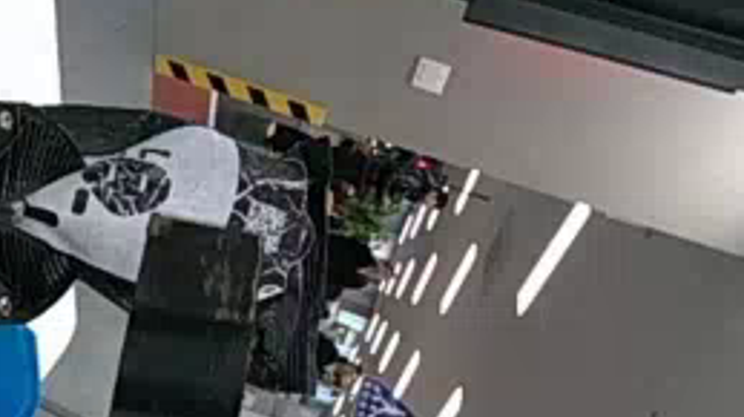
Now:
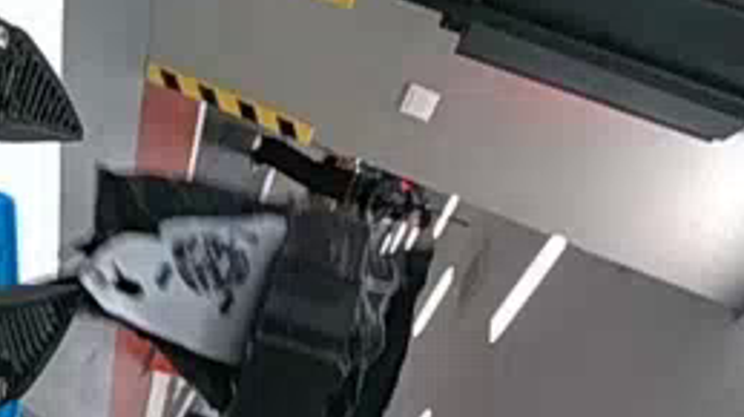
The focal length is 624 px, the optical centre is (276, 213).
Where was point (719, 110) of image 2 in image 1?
[741, 59]
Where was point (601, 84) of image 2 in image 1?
[616, 42]
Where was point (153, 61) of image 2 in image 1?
[160, 54]
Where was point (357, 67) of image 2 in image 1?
[365, 44]
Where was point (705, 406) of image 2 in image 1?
[742, 366]
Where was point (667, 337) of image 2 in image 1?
[699, 299]
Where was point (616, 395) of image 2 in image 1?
[649, 360]
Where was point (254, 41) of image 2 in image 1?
[259, 26]
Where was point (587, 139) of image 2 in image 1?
[605, 101]
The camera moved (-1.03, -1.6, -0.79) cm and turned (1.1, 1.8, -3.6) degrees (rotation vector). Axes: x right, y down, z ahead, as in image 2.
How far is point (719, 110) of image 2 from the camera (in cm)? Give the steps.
Same point in image 1: (741, 59)
Lens distortion: small
Without the rotation = (741, 59) rotated by (-1.1, -1.8, 3.6) degrees = (717, 103)
Parallax in y = 103 - 110 = -7 px, too small to triangulate
Depth: about 142.9 cm
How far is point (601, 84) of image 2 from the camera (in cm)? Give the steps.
Same point in image 1: (616, 42)
Lens distortion: small
Without the rotation = (616, 42) rotated by (-1.1, -1.8, 3.6) degrees = (599, 78)
Parallax in y = 78 - 84 = -6 px, too small to triangulate
Depth: about 157.5 cm
